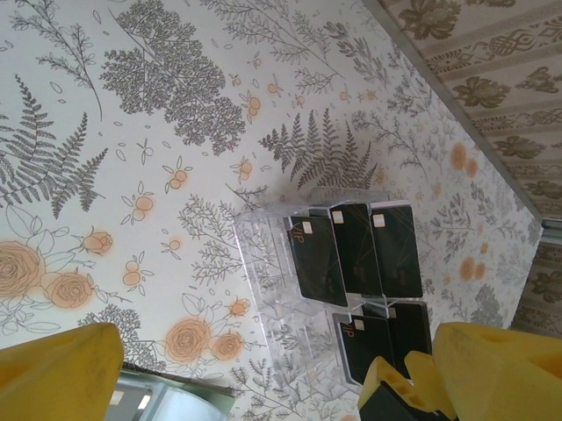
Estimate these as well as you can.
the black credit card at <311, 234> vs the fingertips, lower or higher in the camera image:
higher
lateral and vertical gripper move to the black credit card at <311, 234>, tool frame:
right: 0.9 inches, down: 3.1 inches
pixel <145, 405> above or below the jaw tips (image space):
below
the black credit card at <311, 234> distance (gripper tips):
8.3 inches
